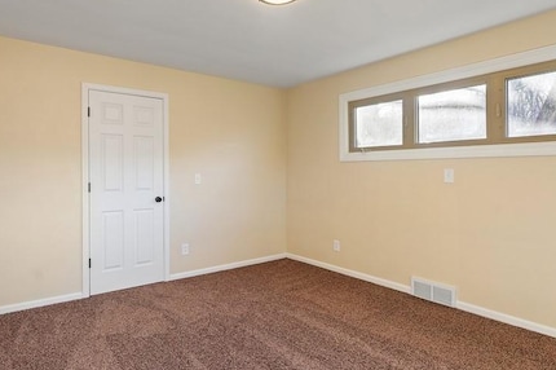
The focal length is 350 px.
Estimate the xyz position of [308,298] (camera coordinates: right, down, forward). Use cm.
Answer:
(27, 108, 347)

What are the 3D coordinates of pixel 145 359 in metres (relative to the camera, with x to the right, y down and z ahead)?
(-0.87, 1.12, 2.27)

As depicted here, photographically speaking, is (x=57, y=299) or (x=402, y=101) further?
(x=402, y=101)

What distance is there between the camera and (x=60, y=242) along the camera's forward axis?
3.17m

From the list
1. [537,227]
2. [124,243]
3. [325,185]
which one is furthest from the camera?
[325,185]

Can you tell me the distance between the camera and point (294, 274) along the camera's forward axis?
4.23m

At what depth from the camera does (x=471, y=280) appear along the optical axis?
3.23 meters

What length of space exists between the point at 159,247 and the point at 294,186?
6.51 ft

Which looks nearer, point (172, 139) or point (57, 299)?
point (57, 299)

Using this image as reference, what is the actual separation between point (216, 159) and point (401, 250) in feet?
7.51

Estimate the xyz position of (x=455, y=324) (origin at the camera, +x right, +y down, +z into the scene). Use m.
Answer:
(1.38, 1.09, 2.97)

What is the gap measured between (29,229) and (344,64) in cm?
352

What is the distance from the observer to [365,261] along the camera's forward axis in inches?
160

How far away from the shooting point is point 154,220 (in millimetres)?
3803

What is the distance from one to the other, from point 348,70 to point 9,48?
3.39 m

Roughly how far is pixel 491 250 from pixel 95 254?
3.57 metres

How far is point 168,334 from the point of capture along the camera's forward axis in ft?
8.61

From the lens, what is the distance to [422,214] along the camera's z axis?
3548mm

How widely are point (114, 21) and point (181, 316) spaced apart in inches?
95.9

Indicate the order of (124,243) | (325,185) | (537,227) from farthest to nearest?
(325,185) → (124,243) → (537,227)

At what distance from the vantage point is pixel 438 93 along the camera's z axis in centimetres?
347

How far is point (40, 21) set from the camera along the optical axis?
99.8 inches

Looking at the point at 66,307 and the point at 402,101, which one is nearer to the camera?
the point at 66,307
